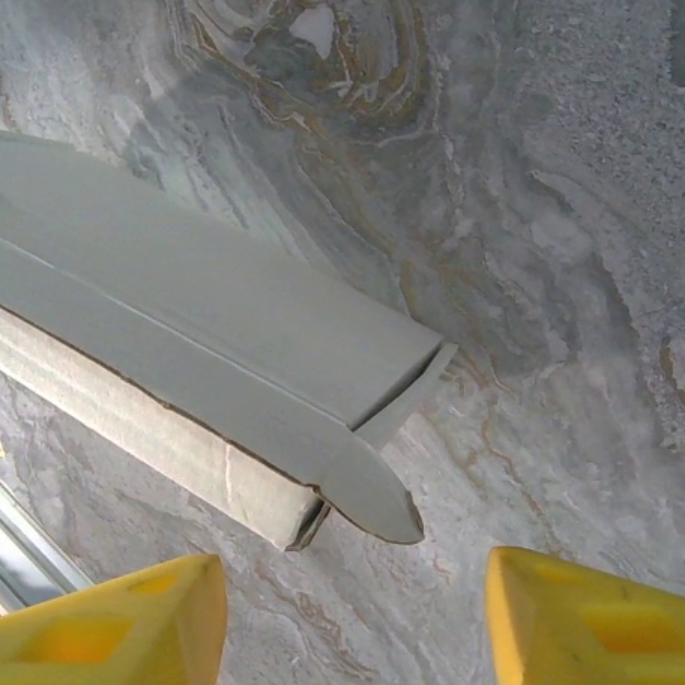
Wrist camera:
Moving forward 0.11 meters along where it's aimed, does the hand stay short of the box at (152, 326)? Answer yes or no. No.
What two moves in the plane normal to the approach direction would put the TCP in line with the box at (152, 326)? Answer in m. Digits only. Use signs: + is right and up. [-0.045, 0.022]
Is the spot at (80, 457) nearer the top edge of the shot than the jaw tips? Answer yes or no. Yes.
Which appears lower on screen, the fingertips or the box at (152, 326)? The fingertips.
